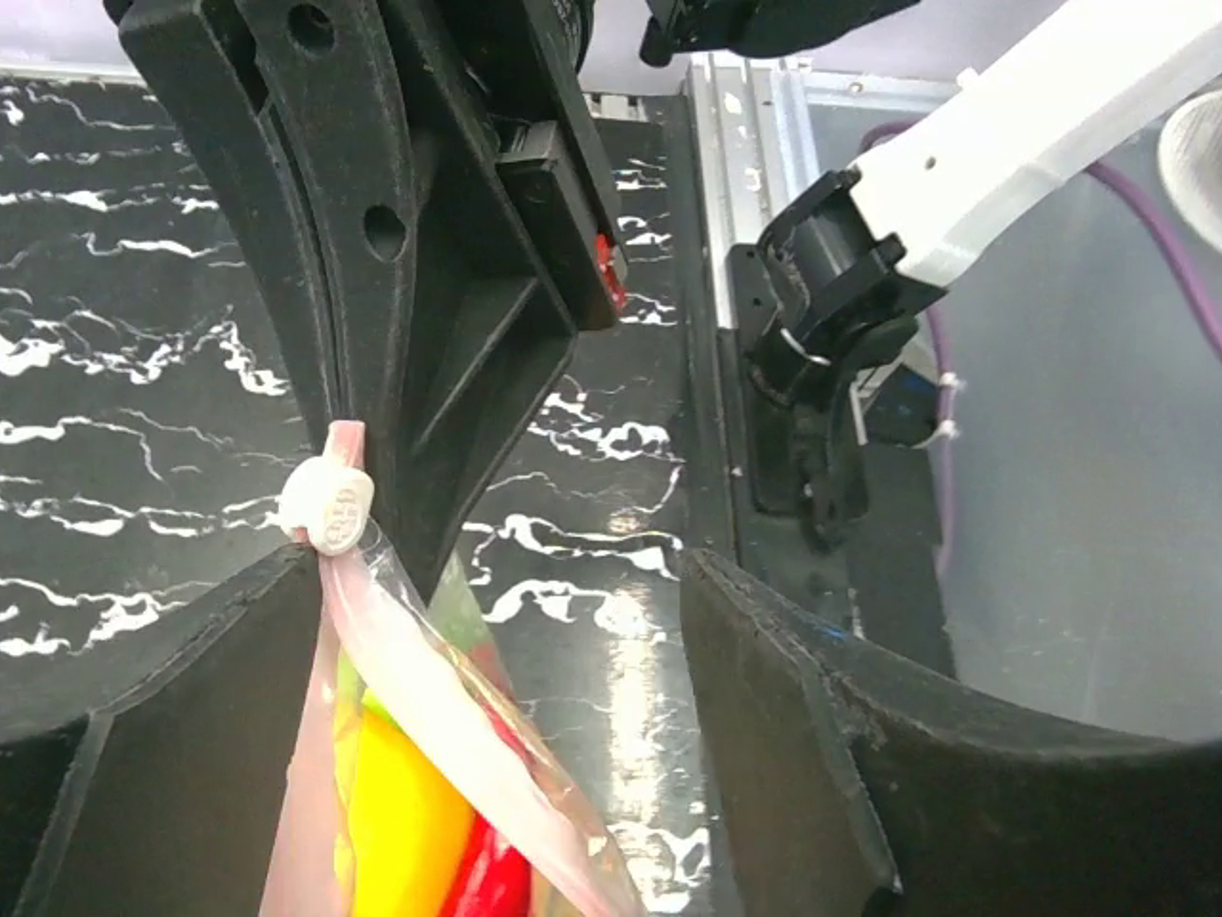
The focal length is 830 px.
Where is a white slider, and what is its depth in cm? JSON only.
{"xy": [327, 507], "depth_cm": 14.1}
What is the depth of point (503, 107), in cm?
16.2
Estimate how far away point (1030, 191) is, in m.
0.36
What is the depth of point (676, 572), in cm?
47.8
